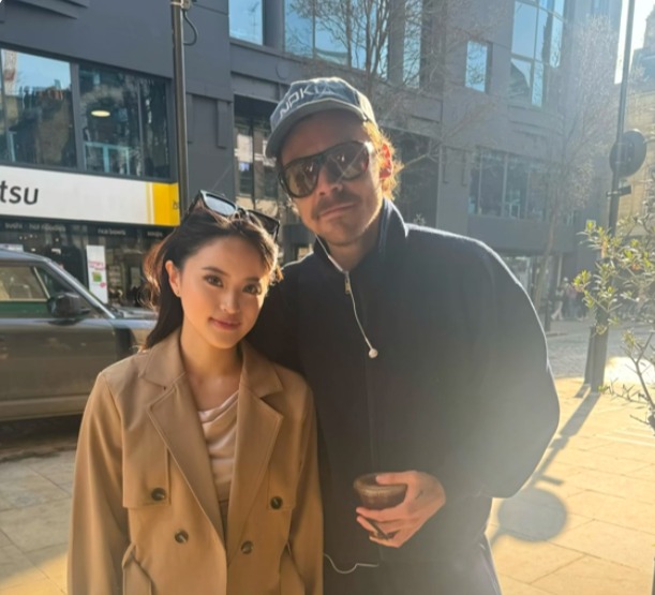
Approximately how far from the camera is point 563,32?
744 inches

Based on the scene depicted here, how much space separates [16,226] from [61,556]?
915 centimetres

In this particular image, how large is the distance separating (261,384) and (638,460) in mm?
4973

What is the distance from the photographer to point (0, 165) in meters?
10.1

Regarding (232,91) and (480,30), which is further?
(232,91)

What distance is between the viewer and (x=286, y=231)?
16.1 m

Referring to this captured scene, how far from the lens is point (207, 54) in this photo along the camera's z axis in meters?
12.2

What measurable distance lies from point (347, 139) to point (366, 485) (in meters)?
1.02

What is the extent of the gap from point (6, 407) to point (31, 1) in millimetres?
8506

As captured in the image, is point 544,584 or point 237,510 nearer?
point 237,510

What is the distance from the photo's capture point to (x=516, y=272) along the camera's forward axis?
22156 mm

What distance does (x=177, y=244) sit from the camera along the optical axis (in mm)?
1718

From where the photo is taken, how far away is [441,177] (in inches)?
689

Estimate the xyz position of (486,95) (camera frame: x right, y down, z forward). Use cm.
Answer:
(504, -640, 1656)

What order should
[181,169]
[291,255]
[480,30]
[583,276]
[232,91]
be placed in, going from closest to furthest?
[583,276] → [181,169] → [480,30] → [232,91] → [291,255]

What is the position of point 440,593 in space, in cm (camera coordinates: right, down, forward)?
(33, 87, 154)

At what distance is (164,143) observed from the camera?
12203mm

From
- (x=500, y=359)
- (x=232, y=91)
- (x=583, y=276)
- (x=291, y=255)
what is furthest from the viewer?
(x=291, y=255)

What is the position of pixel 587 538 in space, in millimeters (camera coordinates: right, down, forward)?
(1753, 1623, 3510)

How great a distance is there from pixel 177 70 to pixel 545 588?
4.93 metres

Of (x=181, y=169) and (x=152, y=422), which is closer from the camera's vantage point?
(x=152, y=422)

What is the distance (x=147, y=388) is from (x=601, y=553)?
3.19 metres

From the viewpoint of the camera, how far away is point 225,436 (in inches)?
61.7
